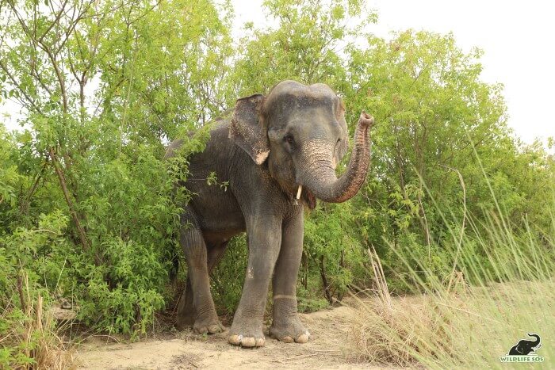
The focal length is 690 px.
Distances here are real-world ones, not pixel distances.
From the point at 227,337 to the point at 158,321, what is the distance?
96 centimetres

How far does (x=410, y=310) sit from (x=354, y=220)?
4.48m

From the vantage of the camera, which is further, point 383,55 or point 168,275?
point 383,55

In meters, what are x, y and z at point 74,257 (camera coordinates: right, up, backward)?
(-2.05, -0.73, -6.93)

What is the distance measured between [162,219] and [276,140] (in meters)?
1.65

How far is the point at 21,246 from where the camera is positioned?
5.62 meters

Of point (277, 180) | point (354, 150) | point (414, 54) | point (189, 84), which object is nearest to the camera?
point (354, 150)

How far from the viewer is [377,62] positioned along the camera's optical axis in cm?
1074

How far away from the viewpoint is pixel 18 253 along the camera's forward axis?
5660mm

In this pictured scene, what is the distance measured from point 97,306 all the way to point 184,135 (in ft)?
7.01

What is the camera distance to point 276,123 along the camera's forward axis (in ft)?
24.9

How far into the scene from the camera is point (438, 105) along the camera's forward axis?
12.2 metres

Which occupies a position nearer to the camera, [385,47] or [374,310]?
[374,310]

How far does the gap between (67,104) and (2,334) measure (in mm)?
2824

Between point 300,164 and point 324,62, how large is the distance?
379cm

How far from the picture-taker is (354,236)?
11.7 m

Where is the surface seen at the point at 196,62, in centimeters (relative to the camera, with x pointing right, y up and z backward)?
(-115, 173, -976)

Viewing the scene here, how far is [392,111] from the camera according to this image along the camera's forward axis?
11.0 metres

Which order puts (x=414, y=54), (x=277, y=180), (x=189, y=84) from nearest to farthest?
(x=277, y=180) → (x=189, y=84) → (x=414, y=54)

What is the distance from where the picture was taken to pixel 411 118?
36.6 feet

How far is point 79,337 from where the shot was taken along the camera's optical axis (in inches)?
271

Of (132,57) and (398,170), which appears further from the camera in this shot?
(398,170)

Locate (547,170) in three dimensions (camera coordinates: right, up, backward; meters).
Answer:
(5.06, 0.27, -12.91)
